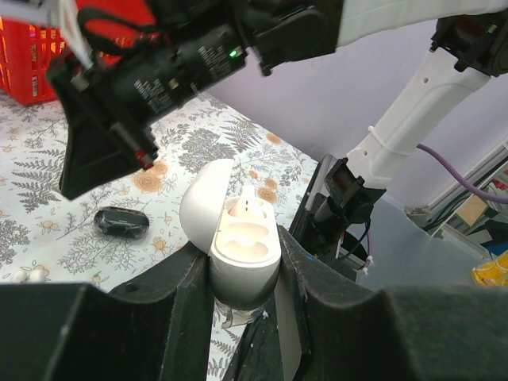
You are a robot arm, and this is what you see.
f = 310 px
What's the distance to the lid from the camera position?
A. 97 mm
B. 56 mm
C. 32 mm
D. 169 mm
=> A.
Next: overall length of the lid.
A. 29 mm
B. 4 mm
C. 8 mm
D. 15 mm
=> A.
